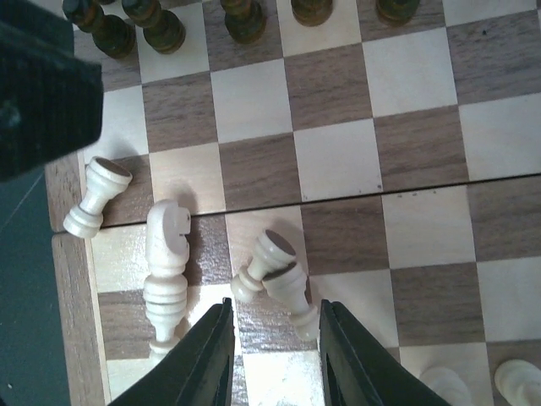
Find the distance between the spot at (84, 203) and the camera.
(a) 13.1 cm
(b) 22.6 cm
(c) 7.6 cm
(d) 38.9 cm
(a)

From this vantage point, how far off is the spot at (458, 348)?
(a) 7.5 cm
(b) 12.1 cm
(b)

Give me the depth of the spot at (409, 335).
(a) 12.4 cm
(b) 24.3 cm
(a)

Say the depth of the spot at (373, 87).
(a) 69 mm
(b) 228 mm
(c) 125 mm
(c)

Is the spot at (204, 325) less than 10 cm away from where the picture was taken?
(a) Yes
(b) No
(a)

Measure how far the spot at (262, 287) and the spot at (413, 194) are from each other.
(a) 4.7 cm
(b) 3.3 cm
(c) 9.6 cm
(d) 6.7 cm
(d)

